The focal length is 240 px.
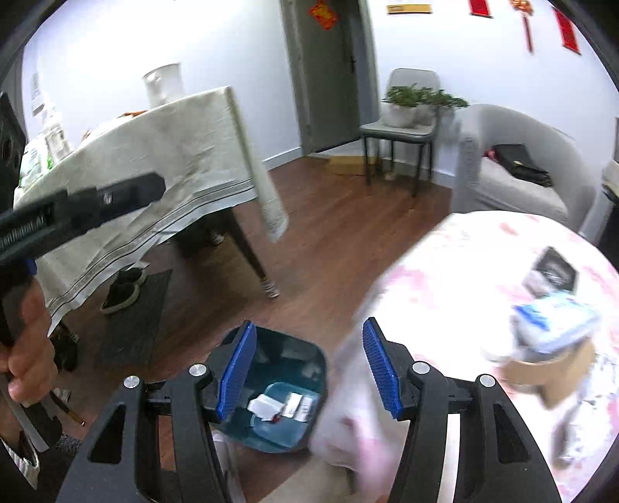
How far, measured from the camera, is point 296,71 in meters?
1.677

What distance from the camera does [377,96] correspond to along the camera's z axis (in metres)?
1.365

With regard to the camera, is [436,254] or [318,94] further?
[318,94]

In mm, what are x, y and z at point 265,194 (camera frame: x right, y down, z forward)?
(-108, -164, 567)

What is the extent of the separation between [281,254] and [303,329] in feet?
1.359

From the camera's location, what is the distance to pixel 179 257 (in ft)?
3.855

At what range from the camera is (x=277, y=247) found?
111.8 cm

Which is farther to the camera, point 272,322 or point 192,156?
point 272,322

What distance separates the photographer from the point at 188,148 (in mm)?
414

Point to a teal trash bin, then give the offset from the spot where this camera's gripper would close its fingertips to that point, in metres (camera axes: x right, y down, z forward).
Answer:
(294, 360), offset (-0.034, 0.191, 0.383)

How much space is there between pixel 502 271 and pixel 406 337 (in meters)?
0.135

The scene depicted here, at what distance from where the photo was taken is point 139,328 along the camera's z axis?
2.690 feet

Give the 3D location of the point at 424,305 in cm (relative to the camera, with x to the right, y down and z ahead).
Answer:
(9.1, 3.5, 17.0)

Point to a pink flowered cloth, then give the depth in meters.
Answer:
[457, 271], 0.191 meters

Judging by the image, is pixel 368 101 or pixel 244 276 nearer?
pixel 244 276

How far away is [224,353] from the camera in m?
0.086

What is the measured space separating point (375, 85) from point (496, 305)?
5.812 feet

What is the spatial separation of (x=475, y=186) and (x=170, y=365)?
137.8cm

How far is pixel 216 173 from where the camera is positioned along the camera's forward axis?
1.566ft
